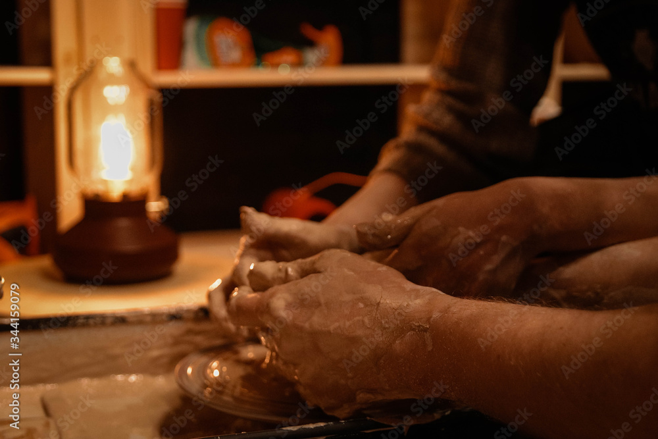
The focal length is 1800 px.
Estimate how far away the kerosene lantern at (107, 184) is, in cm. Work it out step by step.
Edge pixels: (113, 55), (112, 284)
Actual size ≈ 22.0 cm
Size in pixels = √((113 − 112)² + (284 − 55)²) = 229 px
Depth = focal length × actual size / size in pixels = 1800 × 22.0 / 229 = 172.9 cm
